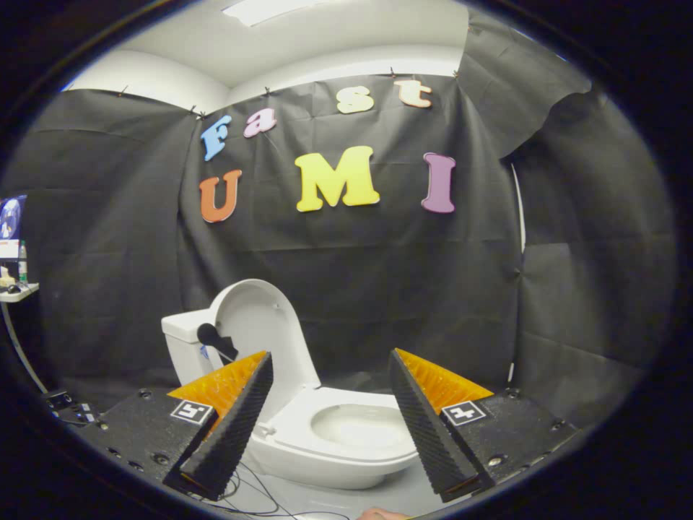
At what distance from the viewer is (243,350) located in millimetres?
480

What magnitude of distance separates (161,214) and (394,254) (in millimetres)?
1354

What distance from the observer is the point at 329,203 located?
1.051 meters

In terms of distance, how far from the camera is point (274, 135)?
1085 millimetres

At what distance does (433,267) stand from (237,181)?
116.4 centimetres

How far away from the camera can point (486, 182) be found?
798mm

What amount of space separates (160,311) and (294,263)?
0.888 meters

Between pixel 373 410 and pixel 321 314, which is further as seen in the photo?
pixel 321 314

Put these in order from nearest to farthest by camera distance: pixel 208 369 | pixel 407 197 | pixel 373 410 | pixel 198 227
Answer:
pixel 208 369 → pixel 373 410 → pixel 407 197 → pixel 198 227

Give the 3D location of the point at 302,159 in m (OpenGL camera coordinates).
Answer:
(-0.218, 0.579, -1.056)

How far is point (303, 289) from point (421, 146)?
0.975 meters

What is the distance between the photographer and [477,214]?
854mm

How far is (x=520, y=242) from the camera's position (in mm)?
732

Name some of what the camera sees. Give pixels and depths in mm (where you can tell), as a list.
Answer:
- small shelf (13, 291)
- seat (364, 426): 488 mm
- white toilet (329, 440)
- white tank (188, 347): 348 mm

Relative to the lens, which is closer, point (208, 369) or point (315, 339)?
point (208, 369)

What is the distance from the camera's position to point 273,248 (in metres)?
1.157

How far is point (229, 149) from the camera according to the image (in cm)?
116.6

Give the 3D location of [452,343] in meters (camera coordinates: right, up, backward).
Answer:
(0.505, -0.448, -0.953)
